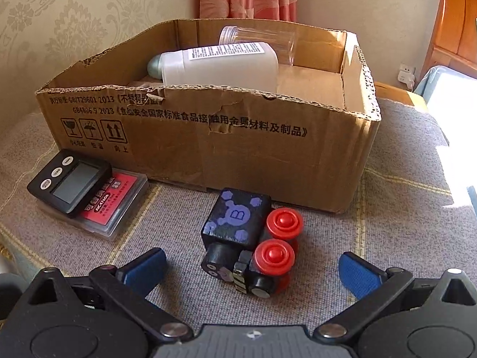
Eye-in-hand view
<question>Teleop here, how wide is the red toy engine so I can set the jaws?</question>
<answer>5 centimetres</answer>
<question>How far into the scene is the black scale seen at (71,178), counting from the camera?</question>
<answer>17 centimetres</answer>
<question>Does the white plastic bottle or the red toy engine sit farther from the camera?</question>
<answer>The white plastic bottle</answer>
